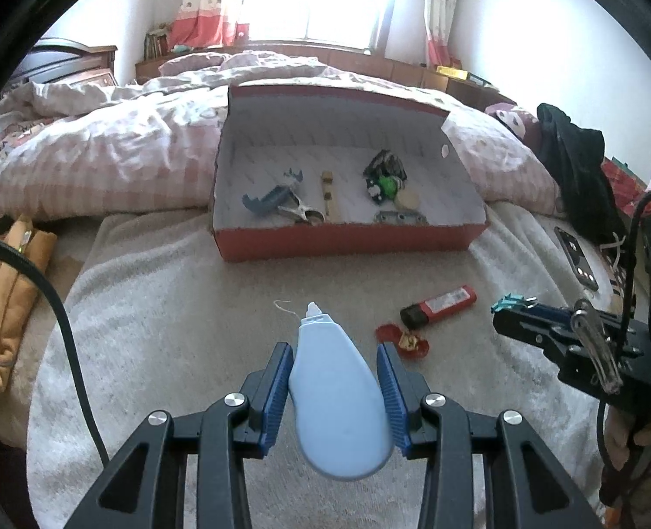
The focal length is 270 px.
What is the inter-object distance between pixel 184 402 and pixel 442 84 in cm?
265.2

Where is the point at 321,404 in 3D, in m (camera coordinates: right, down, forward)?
(-0.002, 0.053, 0.092)

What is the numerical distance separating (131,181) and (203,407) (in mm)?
266

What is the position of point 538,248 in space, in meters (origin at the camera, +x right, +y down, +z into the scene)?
(0.319, -0.030, 0.306)

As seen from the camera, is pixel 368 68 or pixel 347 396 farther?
pixel 368 68

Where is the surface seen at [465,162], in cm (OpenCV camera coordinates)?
(21.9, -16.5, 35.7)

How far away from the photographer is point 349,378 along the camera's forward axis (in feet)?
0.329

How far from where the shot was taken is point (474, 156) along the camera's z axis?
14.39 inches

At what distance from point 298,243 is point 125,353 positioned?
0.169 m

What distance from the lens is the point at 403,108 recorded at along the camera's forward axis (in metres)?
0.280

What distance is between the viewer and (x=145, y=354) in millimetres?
154

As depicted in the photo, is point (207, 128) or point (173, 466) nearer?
point (173, 466)

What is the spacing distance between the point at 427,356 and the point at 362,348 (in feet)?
0.165

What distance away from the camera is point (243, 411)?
7.2 cm

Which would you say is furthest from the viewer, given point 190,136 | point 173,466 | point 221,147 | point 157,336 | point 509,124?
point 509,124

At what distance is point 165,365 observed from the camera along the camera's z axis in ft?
0.497

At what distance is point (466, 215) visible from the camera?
0.947ft

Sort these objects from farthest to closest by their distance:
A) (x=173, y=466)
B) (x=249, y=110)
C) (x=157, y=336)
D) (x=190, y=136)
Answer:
1. (x=190, y=136)
2. (x=249, y=110)
3. (x=157, y=336)
4. (x=173, y=466)

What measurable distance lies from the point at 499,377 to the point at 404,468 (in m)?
0.110

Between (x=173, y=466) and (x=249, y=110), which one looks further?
(x=249, y=110)

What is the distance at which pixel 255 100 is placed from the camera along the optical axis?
0.806 feet

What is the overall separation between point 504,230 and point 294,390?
0.350 meters

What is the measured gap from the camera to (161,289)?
0.199 metres
